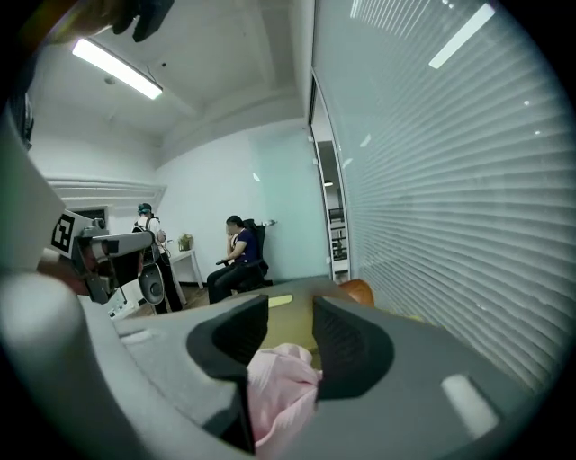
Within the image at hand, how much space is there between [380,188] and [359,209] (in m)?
0.25

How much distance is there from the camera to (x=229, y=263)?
67.37 inches

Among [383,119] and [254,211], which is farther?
[254,211]

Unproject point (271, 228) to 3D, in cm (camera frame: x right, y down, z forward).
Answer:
(-26.4, -4.1, 202.1)

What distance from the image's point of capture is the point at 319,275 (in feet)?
6.73

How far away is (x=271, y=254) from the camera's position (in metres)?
2.08

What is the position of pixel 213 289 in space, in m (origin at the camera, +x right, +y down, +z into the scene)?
(-0.879, 0.684, 1.402)

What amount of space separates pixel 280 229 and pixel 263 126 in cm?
165.4

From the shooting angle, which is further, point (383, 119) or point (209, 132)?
point (209, 132)

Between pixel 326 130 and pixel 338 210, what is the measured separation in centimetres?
132.5

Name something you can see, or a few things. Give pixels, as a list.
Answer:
- pink garment (279, 385)

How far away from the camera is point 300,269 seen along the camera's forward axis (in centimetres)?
206.8

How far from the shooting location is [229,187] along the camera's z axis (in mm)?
1999

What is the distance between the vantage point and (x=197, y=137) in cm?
198.8

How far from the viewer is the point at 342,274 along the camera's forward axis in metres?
2.19

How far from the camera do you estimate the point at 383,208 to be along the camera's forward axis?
510 mm

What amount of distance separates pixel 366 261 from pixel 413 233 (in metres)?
0.43
